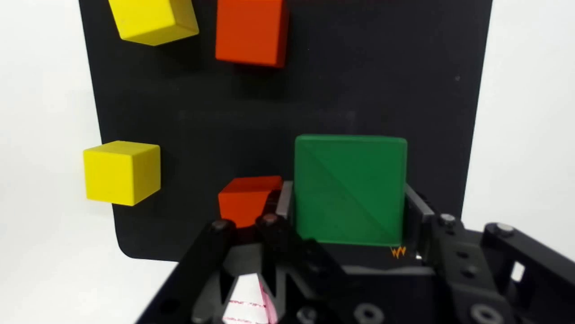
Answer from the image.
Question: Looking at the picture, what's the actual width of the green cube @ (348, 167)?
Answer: 5.1 centimetres

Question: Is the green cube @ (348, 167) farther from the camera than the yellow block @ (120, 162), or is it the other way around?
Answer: The yellow block

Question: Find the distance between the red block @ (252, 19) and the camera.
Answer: 24.6 centimetres

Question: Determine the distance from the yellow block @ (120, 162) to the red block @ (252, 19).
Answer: 16.8 centimetres

